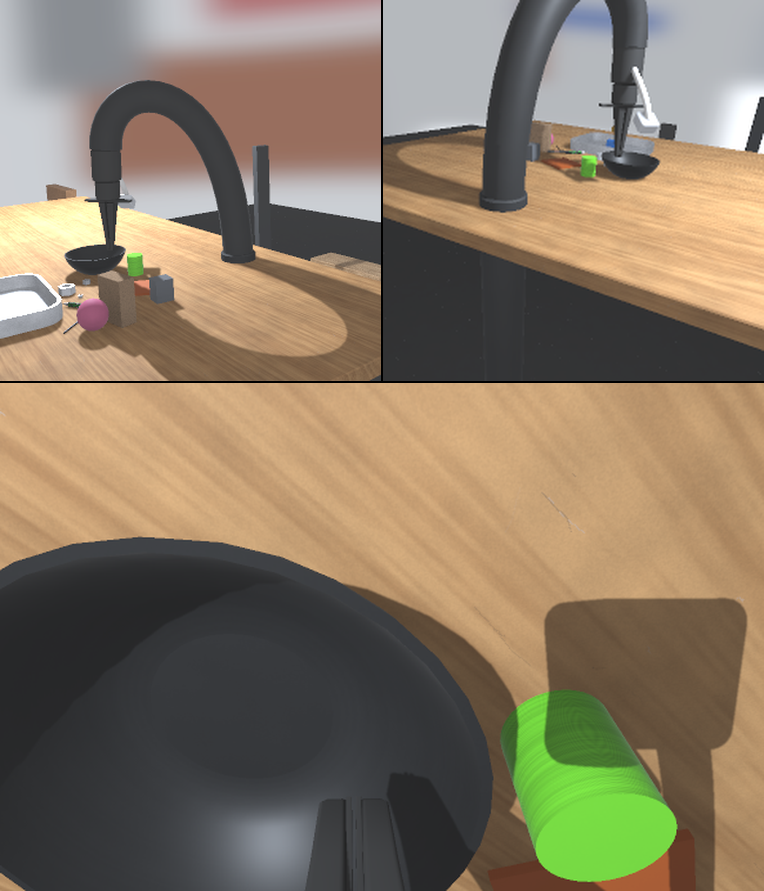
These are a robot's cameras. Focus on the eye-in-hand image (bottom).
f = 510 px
Measure how far the cylinder at (583, 790) is from the gripper's fingertips. Roughly is fine.
Answer:
Around 6 centimetres
